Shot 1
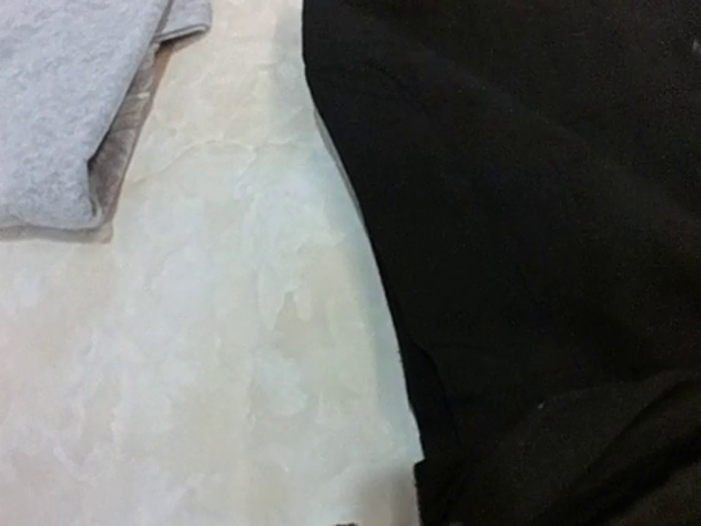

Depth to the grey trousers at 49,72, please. 21.6 cm.
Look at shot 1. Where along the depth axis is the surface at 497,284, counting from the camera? 15.1 cm.
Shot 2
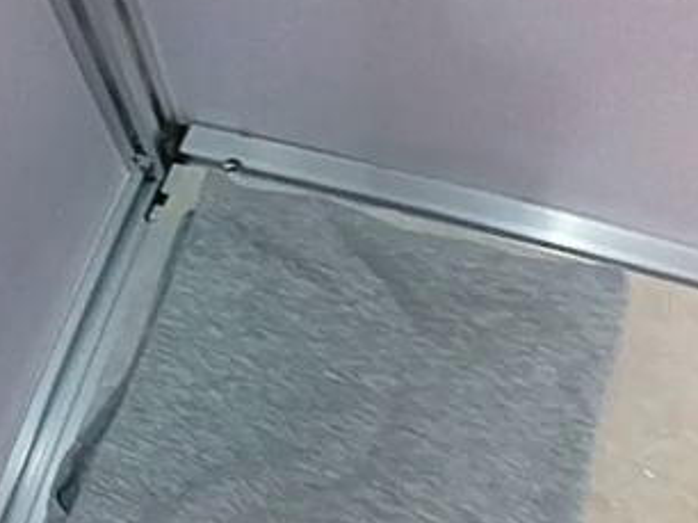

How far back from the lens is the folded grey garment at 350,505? 33.0 cm.
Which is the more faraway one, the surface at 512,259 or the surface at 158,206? The surface at 158,206.
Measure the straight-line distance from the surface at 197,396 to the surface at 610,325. 19.7 cm.
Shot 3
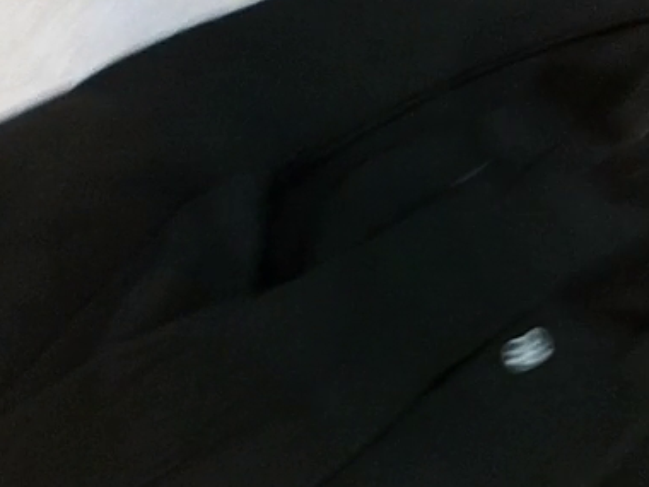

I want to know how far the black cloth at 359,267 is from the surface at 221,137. 7.6 cm.
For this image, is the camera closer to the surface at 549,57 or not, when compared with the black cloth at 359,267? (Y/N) N.
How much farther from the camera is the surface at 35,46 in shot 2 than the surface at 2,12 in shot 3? 7.8 cm.
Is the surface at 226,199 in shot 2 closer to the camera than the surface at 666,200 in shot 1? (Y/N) N.
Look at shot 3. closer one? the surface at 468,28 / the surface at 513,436 The surface at 513,436.
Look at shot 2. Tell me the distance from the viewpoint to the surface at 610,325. 35.4 cm.
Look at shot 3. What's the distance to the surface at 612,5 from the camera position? 26.1 cm.
